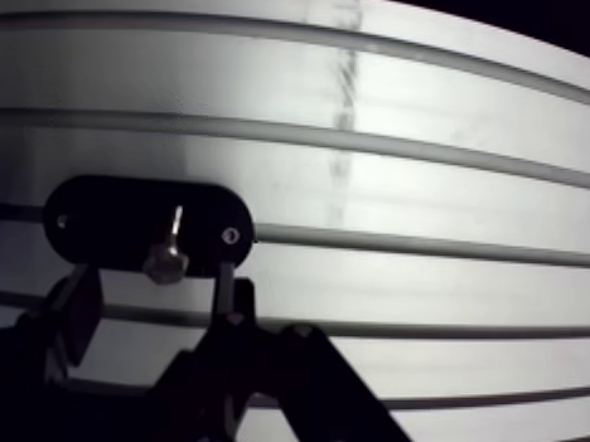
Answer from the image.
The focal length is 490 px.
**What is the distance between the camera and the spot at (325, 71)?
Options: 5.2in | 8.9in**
8.9in

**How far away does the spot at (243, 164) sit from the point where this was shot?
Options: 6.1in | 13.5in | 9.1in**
9.1in

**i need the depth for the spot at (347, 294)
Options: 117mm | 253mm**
253mm

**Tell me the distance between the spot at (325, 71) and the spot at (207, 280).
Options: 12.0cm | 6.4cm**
12.0cm

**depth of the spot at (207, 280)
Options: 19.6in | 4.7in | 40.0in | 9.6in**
9.6in

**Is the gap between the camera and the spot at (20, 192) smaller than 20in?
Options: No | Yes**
Yes

